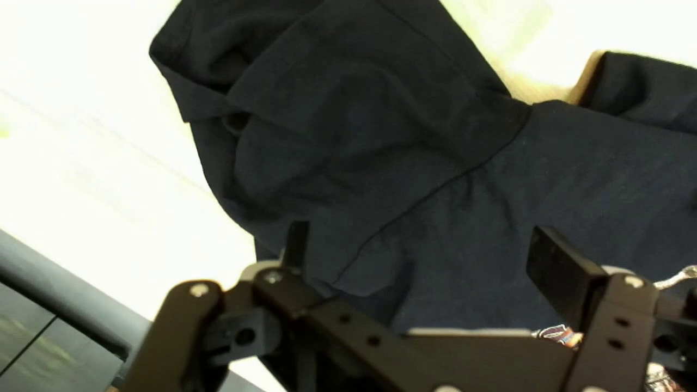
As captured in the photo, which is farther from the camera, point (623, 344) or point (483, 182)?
point (483, 182)

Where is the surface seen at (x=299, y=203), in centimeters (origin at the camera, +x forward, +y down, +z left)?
(24.4, 0.5, 3.0)

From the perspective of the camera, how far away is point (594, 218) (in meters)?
0.239

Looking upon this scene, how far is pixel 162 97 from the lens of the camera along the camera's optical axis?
0.861 feet

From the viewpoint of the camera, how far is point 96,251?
1.130 feet

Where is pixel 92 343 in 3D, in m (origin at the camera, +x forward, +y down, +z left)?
(1.985, 0.733, 1.272)

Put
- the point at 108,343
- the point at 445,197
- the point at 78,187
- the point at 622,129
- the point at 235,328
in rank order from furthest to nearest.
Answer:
1. the point at 108,343
2. the point at 78,187
3. the point at 445,197
4. the point at 622,129
5. the point at 235,328

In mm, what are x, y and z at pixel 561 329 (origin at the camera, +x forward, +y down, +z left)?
(298, 100, -158)

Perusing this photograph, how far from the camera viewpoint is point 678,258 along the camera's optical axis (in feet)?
0.831

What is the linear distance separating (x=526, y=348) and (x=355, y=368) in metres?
0.041

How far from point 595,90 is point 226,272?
0.292m

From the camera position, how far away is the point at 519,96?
0.233 meters

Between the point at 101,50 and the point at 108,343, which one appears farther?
the point at 108,343

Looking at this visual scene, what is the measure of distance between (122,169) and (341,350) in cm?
27.5

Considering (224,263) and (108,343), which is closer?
(224,263)

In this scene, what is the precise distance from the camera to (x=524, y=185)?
0.757 feet

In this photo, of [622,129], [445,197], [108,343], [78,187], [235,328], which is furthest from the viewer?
[108,343]

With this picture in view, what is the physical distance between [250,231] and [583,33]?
0.218m

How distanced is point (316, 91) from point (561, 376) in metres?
0.178

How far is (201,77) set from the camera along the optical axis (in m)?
0.230

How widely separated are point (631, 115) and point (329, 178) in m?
0.167

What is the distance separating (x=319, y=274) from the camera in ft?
0.865

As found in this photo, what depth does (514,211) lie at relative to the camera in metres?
0.241
